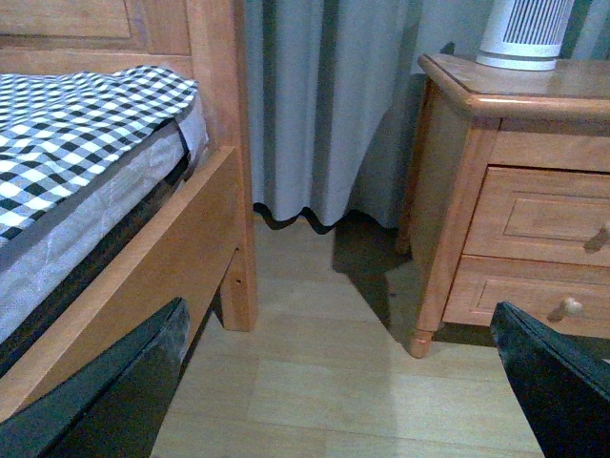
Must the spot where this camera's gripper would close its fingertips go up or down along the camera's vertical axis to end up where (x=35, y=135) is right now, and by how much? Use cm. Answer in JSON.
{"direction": "up", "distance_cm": 9.9}

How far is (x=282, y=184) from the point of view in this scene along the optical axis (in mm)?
1013

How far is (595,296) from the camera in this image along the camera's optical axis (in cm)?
57.8

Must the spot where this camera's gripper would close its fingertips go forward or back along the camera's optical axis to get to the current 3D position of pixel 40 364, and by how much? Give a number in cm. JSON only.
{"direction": "forward", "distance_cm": 11.8}

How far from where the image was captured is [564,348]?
7.9 centimetres

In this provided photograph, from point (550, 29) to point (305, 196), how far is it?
66.2 cm

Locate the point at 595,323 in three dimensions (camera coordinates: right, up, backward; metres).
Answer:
(0.468, -0.144, -0.607)

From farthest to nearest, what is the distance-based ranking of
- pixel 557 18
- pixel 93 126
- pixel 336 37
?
1. pixel 336 37
2. pixel 557 18
3. pixel 93 126

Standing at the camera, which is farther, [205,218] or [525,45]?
[525,45]

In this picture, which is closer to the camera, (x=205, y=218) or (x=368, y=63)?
(x=205, y=218)

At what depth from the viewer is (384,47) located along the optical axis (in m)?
0.831

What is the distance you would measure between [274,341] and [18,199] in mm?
570

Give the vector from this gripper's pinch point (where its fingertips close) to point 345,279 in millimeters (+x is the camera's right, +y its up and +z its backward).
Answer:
(89, -85, -811)

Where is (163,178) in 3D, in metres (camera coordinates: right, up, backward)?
(-0.154, 0.060, -0.413)

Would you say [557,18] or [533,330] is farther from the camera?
[557,18]

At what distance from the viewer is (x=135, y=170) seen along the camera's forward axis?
1.149 feet

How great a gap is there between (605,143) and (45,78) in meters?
0.693

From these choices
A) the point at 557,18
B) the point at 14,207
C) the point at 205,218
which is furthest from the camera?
the point at 557,18

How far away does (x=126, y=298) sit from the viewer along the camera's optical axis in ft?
0.946

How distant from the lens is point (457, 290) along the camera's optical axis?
60.4cm

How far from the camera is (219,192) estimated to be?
487 millimetres

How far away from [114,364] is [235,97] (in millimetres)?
482

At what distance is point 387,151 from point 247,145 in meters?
0.471

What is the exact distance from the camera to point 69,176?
272mm

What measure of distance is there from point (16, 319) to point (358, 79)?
2.656ft

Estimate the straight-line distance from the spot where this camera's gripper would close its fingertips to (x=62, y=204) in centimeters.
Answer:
24.3

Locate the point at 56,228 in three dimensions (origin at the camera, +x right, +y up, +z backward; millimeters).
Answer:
(-169, 4, -257)
